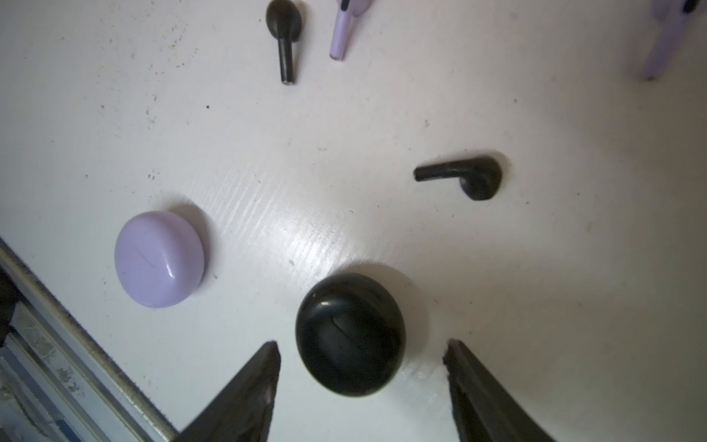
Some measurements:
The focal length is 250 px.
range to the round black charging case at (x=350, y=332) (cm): 10.1
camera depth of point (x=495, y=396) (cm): 6.6
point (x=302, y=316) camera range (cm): 10.8
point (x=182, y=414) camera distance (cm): 15.5
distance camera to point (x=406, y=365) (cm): 11.6
